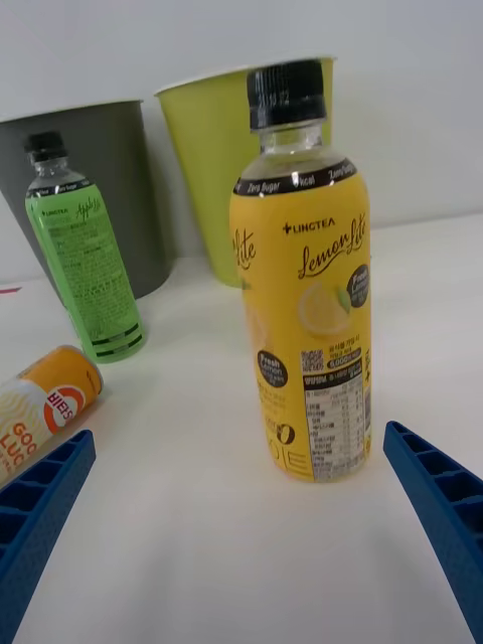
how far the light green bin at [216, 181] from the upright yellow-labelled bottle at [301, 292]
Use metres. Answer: About 0.306 metres.
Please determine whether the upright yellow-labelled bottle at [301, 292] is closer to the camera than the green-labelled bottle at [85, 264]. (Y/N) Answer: Y.
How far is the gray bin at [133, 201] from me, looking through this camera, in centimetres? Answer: About 47.6 centimetres.
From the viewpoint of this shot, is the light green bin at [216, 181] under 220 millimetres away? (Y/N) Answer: N.
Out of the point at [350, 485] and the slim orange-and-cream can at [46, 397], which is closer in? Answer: The point at [350, 485].
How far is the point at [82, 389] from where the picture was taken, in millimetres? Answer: About 304 millimetres.
